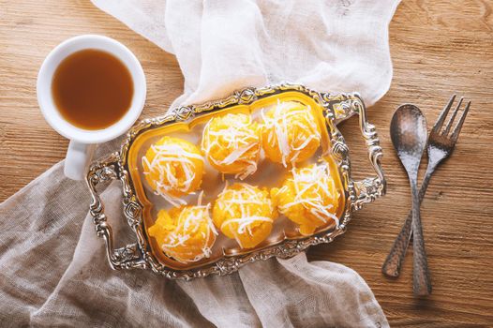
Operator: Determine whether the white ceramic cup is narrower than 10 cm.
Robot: yes
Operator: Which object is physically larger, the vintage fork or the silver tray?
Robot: the silver tray
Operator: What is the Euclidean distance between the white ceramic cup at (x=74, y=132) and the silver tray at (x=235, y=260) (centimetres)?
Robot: around 16 cm
